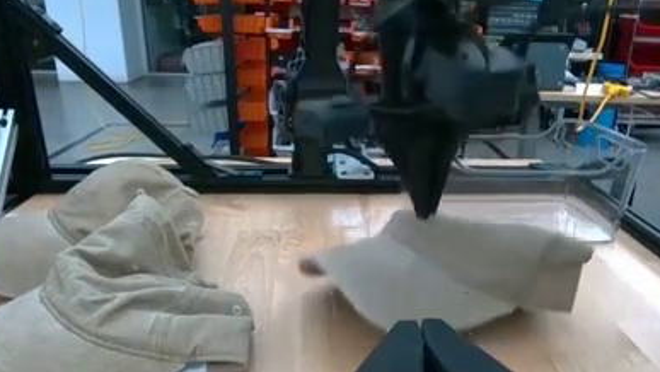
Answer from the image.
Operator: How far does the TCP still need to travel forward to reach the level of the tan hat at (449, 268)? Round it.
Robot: 0.30 m ahead.
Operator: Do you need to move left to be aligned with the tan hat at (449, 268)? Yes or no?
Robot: No.
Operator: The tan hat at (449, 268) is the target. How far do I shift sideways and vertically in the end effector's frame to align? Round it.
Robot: It's 0.05 m right and 0.11 m down.
